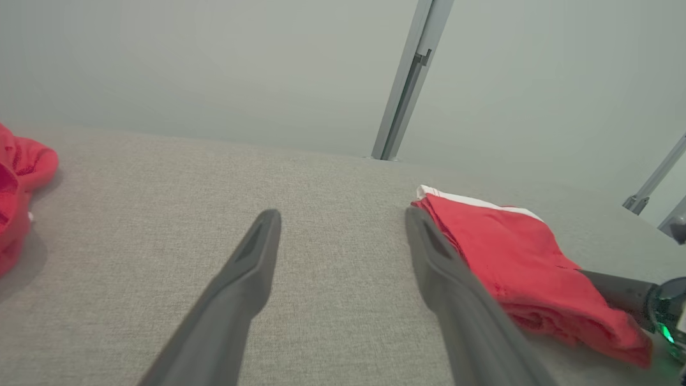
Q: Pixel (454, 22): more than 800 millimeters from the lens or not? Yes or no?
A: no
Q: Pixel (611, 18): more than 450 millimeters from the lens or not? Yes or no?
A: yes
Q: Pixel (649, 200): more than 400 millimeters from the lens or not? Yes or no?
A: yes
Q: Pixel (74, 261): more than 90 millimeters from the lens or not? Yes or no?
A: yes
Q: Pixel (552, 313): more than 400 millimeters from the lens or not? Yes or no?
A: no
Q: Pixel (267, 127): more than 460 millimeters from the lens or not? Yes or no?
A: yes
